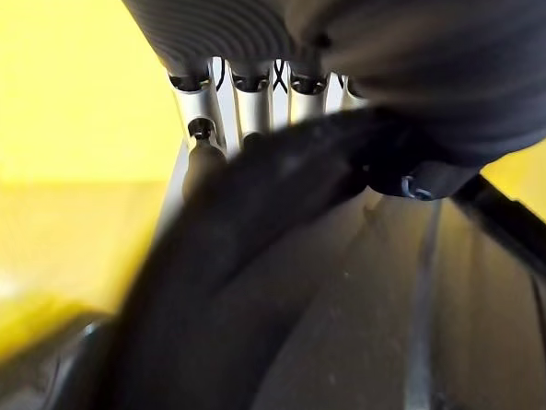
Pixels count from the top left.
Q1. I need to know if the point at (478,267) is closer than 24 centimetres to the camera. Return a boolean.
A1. True

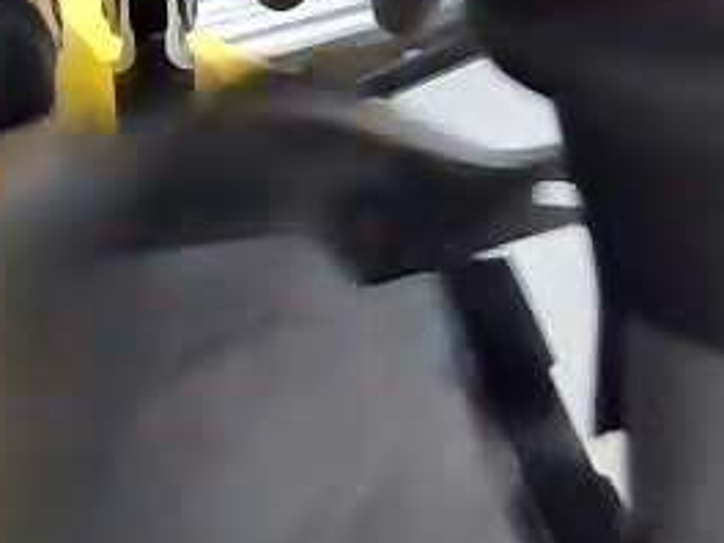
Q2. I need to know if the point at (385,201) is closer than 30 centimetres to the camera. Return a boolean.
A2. True

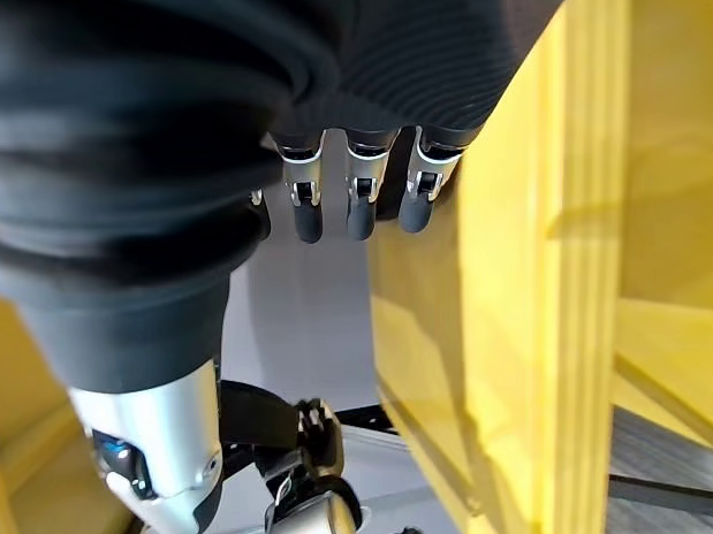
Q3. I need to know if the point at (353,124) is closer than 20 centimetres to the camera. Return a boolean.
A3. True

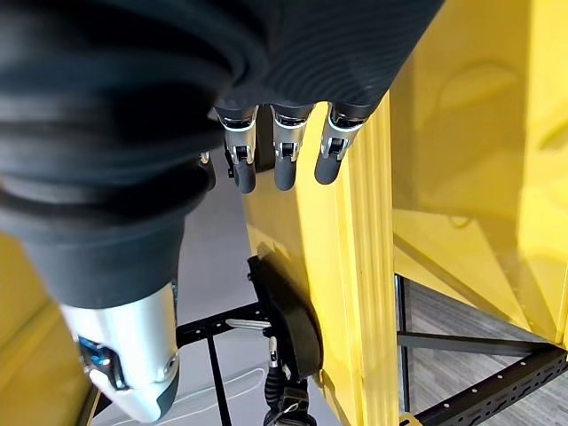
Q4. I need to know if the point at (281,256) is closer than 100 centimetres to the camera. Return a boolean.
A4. True

